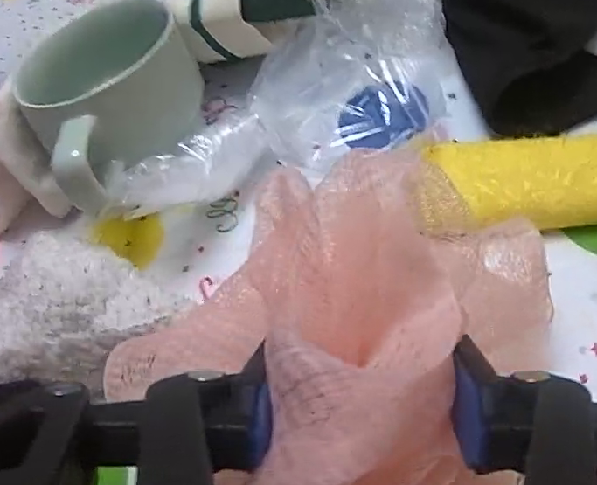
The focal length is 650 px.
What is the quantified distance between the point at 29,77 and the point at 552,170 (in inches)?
9.50

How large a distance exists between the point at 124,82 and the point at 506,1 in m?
0.178

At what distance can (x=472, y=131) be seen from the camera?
0.286m

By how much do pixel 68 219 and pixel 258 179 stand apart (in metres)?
0.103

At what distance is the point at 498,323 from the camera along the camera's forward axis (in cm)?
15.0

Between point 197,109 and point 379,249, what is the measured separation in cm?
17.5

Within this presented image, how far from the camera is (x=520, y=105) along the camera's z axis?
0.273 meters

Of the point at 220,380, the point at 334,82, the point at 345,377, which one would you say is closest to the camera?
the point at 220,380

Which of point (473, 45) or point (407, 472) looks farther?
point (473, 45)

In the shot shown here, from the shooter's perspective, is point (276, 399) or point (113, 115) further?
point (113, 115)

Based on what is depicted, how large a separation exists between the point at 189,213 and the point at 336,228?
16.0cm

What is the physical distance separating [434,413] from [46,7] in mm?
515

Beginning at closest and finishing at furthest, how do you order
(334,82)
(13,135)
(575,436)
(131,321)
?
(575,436), (131,321), (13,135), (334,82)

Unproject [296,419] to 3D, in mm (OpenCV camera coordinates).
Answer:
(-1, 36, 129)

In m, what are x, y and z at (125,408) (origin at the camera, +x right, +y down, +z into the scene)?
(-0.029, 0.027, 0.102)

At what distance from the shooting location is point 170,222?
11.73 inches

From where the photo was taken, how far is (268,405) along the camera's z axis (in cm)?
12.2

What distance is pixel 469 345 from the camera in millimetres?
128

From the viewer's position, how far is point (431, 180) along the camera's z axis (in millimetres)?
157

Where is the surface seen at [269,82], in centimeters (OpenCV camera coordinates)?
(-1.5, -7.8, 31.3)

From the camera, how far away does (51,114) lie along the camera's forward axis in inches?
10.10

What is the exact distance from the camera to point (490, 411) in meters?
0.101

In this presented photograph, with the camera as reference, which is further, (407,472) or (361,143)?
(361,143)
